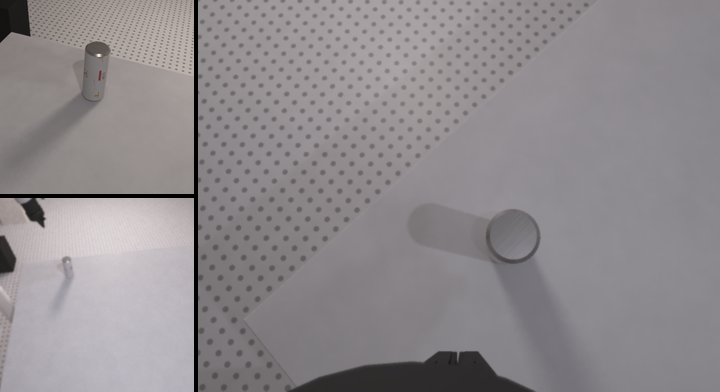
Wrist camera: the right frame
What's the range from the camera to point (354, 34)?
140.7 centimeters
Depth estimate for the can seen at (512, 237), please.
33.0 centimeters
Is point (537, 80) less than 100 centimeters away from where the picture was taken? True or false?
true
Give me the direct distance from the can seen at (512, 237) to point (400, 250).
19.3 centimeters
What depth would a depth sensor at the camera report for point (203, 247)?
127.9 centimeters
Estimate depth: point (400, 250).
47.2 centimeters
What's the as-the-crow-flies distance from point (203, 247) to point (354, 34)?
93.9 centimeters
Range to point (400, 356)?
44.5 centimeters
